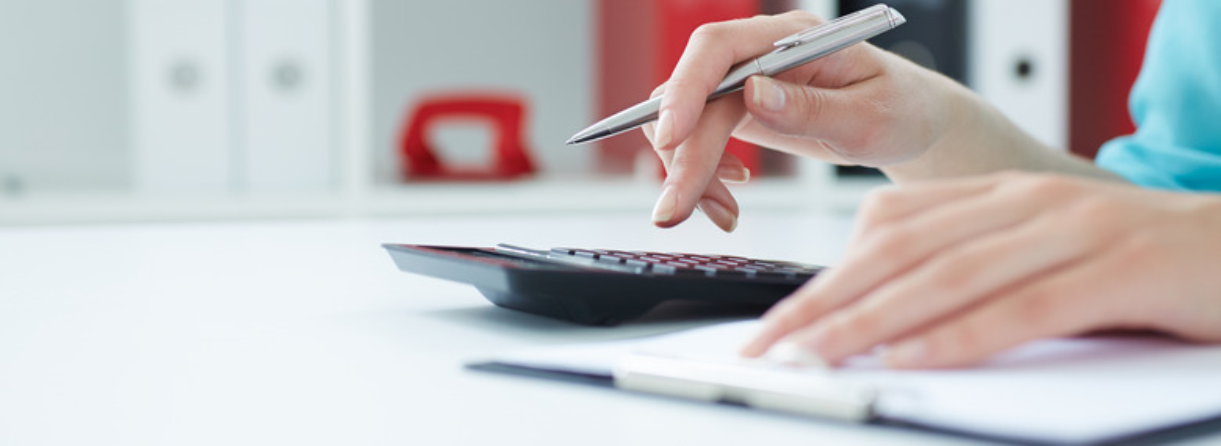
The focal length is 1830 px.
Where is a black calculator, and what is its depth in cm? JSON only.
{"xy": [603, 279], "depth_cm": 63.3}
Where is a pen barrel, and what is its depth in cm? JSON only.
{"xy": [806, 50], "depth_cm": 79.1}
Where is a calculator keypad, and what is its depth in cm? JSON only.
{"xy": [692, 263], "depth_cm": 68.6}
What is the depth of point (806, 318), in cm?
53.4
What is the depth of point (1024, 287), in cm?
52.9
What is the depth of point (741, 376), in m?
0.52
